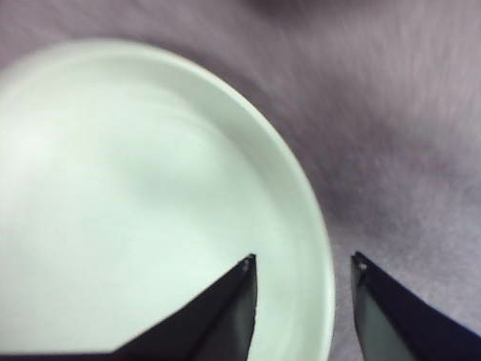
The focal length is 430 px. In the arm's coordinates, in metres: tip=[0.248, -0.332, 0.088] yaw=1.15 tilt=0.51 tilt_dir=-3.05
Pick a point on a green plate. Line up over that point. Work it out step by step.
Green plate: at (140, 177)
Going straight down, the gripper lands at: (353, 258)
Offset right in the picture ~ -0.103 m
Offset up in the picture ~ 0.039 m
Picture right, in the arm's axes = (cos(yaw), sin(yaw)) = (cos(1.15), sin(1.15)) = (0.408, 0.913)
Picture up, in the arm's axes = (-sin(yaw), cos(yaw)) = (-0.913, 0.408)
Move = offset right * picture right + offset up * picture up = -0.103 * (0.408, 0.913) + 0.039 * (-0.913, 0.408) = (-0.078, -0.078) m
Goal = tip + move = (0.248, -0.332) + (-0.078, -0.078) = (0.170, -0.410) m
Length of the move = sqrt((-0.078)**2 + (-0.078)**2) = 0.110 m
Already lined up (within 0.02 m)? 0.110 >= 0.02, so no
